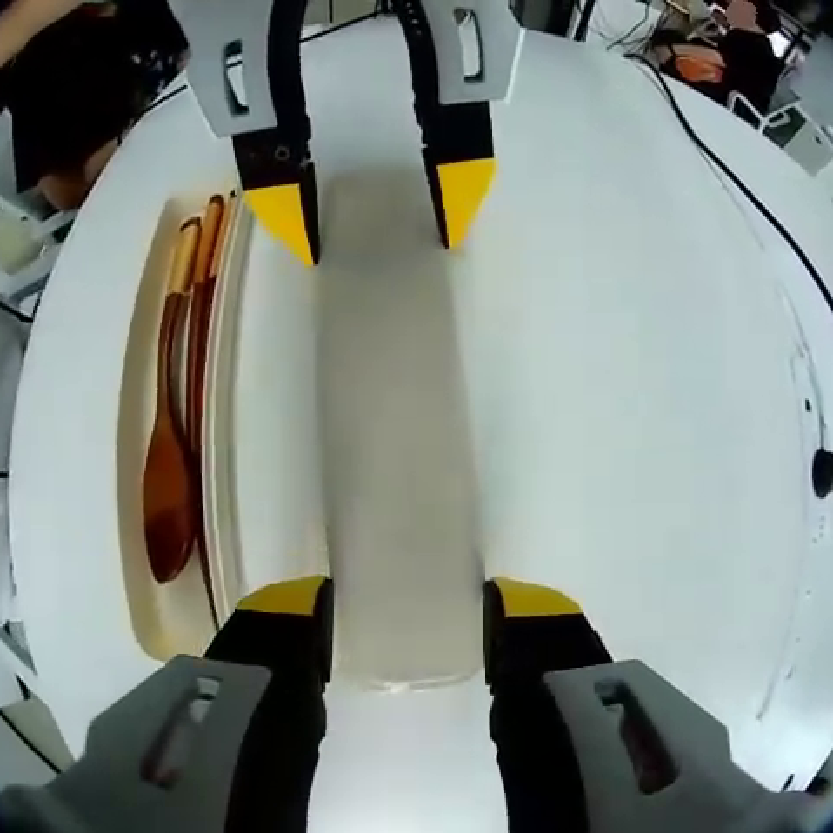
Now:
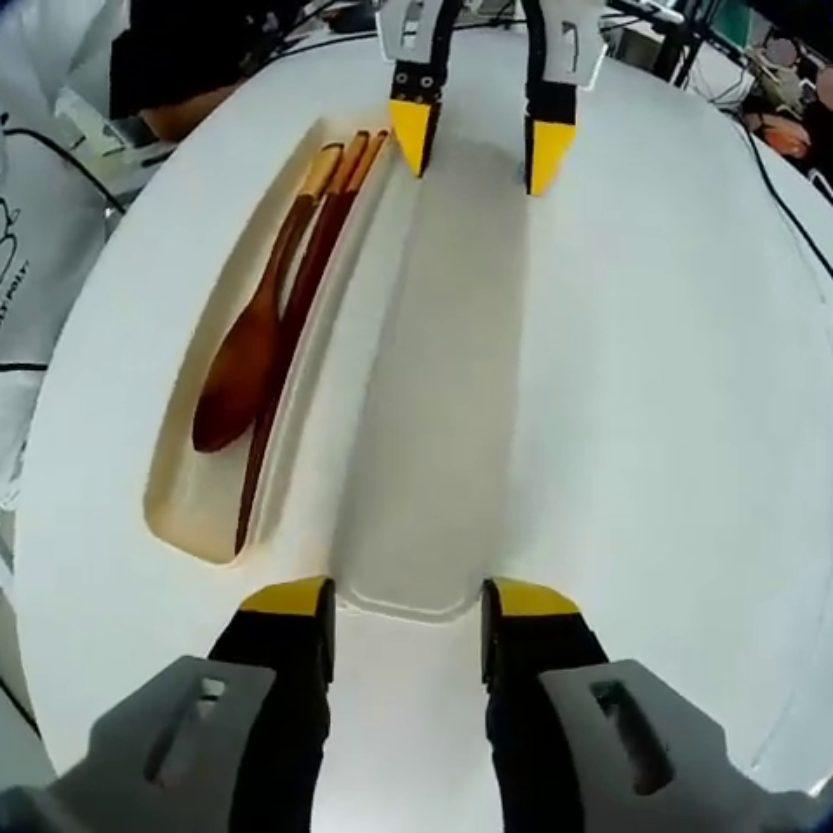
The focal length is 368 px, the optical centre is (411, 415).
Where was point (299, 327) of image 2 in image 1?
[203, 445]
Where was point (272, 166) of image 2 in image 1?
[143, 255]
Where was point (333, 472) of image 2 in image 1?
[273, 573]
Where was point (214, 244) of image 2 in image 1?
[110, 361]
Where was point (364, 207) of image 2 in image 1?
[232, 289]
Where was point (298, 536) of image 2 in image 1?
hidden
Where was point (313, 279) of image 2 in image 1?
[201, 389]
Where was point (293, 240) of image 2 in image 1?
[174, 349]
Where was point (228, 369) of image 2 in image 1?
[156, 501]
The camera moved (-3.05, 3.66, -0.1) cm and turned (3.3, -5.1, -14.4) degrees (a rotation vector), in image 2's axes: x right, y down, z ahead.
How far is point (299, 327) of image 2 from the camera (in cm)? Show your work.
Same point in image 1: (203, 445)
Lens distortion: too large to triangulate
Depth by eye ≈ 14.6 cm
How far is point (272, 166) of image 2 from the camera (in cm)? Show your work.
Same point in image 1: (143, 255)
Lens distortion: too large to triangulate
Depth by eye ≈ 18.2 cm
